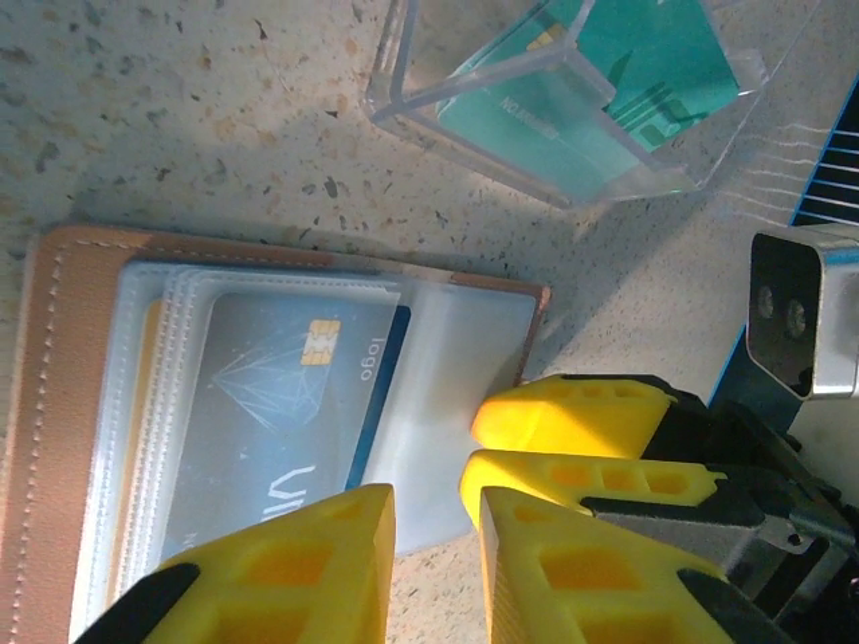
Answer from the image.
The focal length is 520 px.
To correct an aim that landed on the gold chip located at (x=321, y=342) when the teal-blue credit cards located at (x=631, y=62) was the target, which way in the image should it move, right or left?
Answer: right
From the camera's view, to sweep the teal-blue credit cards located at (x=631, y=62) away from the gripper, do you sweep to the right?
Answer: yes
